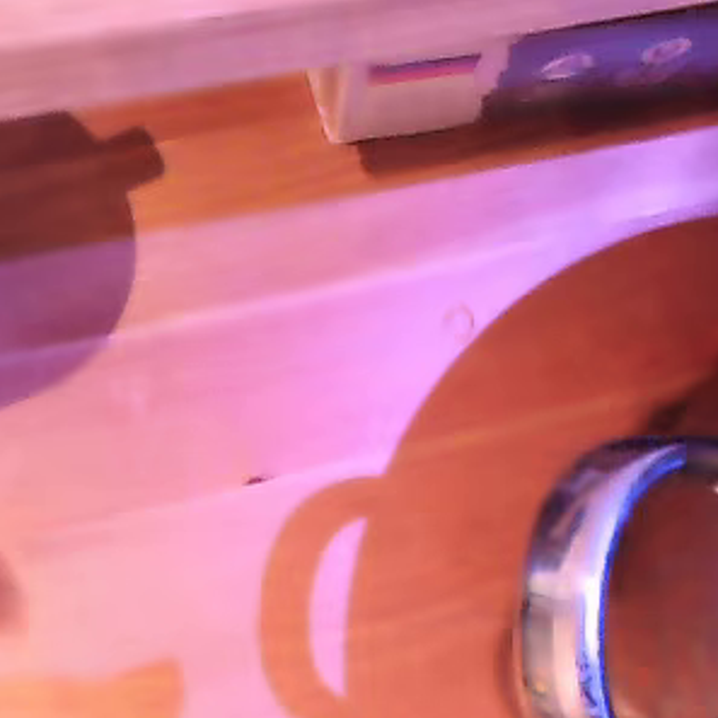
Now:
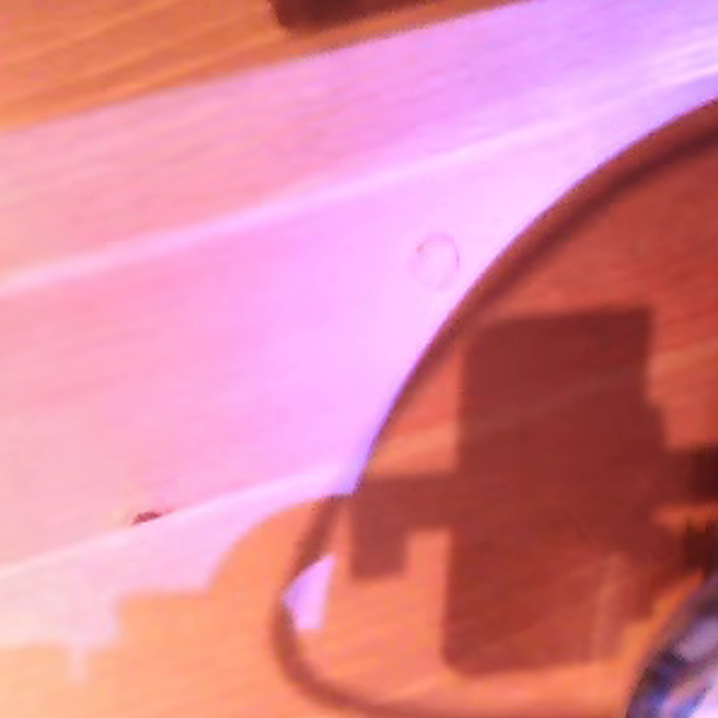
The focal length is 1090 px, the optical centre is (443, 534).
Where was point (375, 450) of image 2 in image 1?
[403, 445]
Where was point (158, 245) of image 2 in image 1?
[276, 302]
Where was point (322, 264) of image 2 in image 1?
[382, 321]
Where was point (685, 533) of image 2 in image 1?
hidden
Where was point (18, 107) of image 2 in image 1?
[195, 212]
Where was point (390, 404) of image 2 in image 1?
[421, 416]
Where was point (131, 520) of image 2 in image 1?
[244, 482]
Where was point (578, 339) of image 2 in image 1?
[551, 381]
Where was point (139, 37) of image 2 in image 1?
[275, 173]
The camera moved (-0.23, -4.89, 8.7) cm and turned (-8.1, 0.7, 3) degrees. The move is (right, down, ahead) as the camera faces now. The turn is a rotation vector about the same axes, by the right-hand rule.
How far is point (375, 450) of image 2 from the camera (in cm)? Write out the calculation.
Same point in image 1: (403, 445)
Lens distortion: small
Corrected for the turn = (403, 445) rotated by (8.1, -0.7, -3) degrees = (380, 290)
Disparity in y = 290 - 450 = -160 px
Pixels from centre = 290 - 534 = -244 px
Depth = (focal length · move down - pixels from centre · move ahead) / disparity = (1090 · (-4.89) - (-244) · 8.7) / (-160) = (-5330.1 - (-2122.8)) / (-160) = -3207.3 / (-160) = 20.0 cm
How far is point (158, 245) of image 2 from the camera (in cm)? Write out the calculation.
Same point in image 1: (276, 302)
Lens distortion: small
Corrected for the turn = (276, 302) rotated by (8.1, -0.7, -3) degrees = (239, 144)
Disparity in y = 144 - 245 = -101 px
Pixels from centre = 144 - 534 = -390 px
Depth = (focal length · move down - pixels from centre · move ahead) / disparity = (1090 · (-4.89) - (-390) · 8.7) / (-101) = (-5330.1 - (-3393)) / (-101) = -1937.1 / (-101) = 19.2 cm
